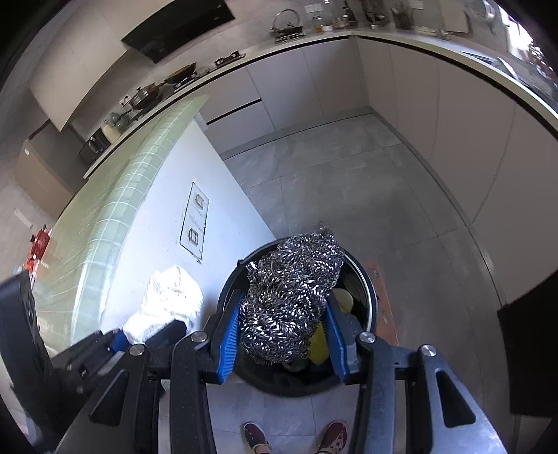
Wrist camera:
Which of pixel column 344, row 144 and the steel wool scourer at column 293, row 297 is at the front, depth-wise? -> The steel wool scourer at column 293, row 297
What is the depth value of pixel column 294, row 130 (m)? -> About 1.700 m
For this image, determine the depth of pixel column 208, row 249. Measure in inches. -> About 18.4 in
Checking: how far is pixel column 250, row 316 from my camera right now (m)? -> About 0.096 m
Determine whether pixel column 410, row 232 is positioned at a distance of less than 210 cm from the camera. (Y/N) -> Y
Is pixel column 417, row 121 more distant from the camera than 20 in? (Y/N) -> Y
